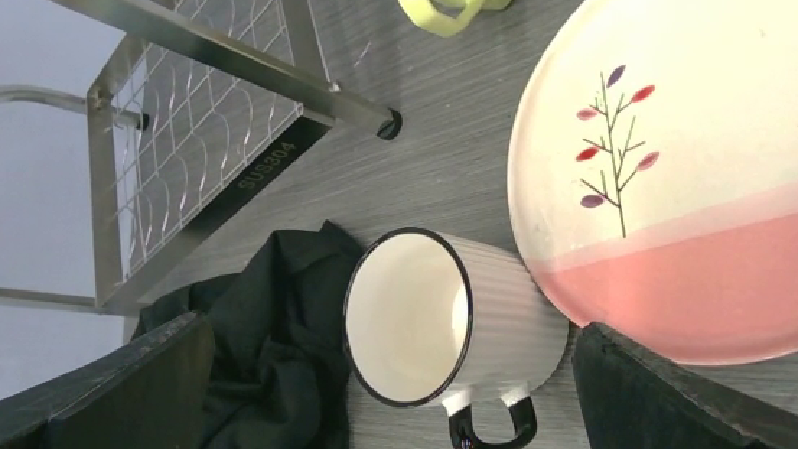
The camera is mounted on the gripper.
Quick one: in the image, is the mug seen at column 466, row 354 down or up from the black cloth seen at column 276, row 439? Format: JSON
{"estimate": "up"}
The mug is staying where it is; to get the black cloth seen at column 276, row 439 there, must it go farther from the camera or closer to it? Format: JSON
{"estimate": "closer"}
Compared with the gripper, is the plate seen at column 764, row 126 farther left? Format: JSON
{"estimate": false}
in this photo, which way does the black cloth seen at column 276, row 439 have to slide to end up at the mug: right or left? Format: JSON
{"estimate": "right"}
Which way does the black cloth seen at column 276, row 439 have to go in the picture to reach the plate seen at column 764, row 126? Up or down? Format: JSON
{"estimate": "up"}
Okay, so there's the plate seen at column 764, row 126. Is the black cloth seen at column 276, row 439 farther from the camera than that, or closer? Format: JSON
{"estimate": "farther"}
